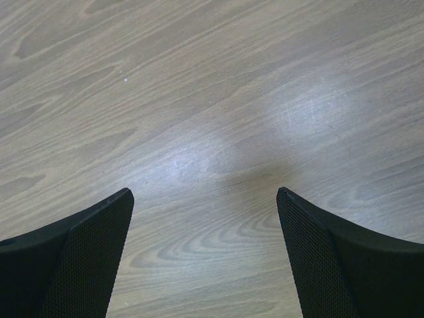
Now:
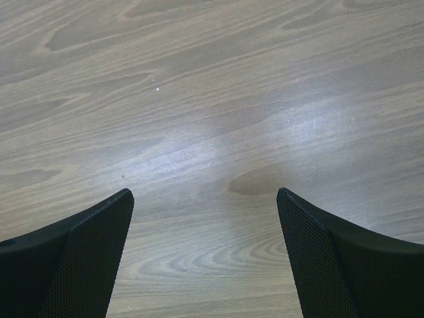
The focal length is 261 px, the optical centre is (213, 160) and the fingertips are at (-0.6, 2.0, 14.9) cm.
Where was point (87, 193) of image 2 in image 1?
[72, 194]
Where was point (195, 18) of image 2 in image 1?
[152, 3]
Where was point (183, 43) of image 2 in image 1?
[145, 30]
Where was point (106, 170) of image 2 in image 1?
[86, 168]
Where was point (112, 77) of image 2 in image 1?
[81, 75]
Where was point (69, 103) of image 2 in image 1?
[44, 107]
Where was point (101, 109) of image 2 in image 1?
[74, 109]
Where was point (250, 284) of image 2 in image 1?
[241, 264]
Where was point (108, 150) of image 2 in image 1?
[86, 148]
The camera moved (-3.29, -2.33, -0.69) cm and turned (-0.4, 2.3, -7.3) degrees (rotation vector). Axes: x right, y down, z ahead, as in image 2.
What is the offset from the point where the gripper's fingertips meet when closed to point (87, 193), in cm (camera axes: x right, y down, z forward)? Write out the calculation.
Match in image 1: (72, 194)
Lens distortion: small
Corrected for the turn = (72, 194) rotated by (0.4, -2.3, 7.3) degrees = (55, 174)
Shift in x = 55 - 87 = -32 px
Pixels from centre = 55 - 213 = -158 px
Depth = (focal length · move right - pixels from centre · move ahead) / shift = (261 · (-3.29) - (-158) · (-0.69)) / (-32) = (-858.69 - 109.02) / (-32) = -967.71 / (-32) = 30.2 cm
Right of the camera = (x - centre x) · depth / focal length = (87 - 213) · 30.2 / 261 = -14.6 cm
Down from the camera = (y - centre y) · depth / focal length = (193 - 160) · 30.2 / 261 = 3.8 cm
Offset = (right, down, depth) - fingertips = (-14.6, 3.8, 30.2) - (-0.6, 2.0, 14.9) = (-14.0, 1.8, 15.3) cm
If I closed now, would that point be between the fingertips? no
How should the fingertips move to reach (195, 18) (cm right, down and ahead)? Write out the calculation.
Match in image 1: (152, 3)
Lens distortion: small
Corrected for the turn = (152, 3) rotated by (0.4, -2.3, 7.3) degrees = (162, -8)
Shift in x = 162 - 195 = -33 px
Pixels from centre = 162 - 213 = -51 px
Depth = (focal length · move right - pixels from centre · move ahead) / shift = (261 · (-3.29) - (-51) · (-0.69)) / (-33) = (-858.69 - 35.19) / (-33) = -893.88 / (-33) = 27.1 cm
Right of the camera ≈ -2.0 cm
Down from the camera ≈ -14.9 cm
Offset = (right, down, depth) - fingertips = (-2.0, -14.9, 27.1) - (-0.6, 2.0, 14.9) = (-1.4, -16.9, 12.2) cm
If I closed now, would that point be between the fingertips? no
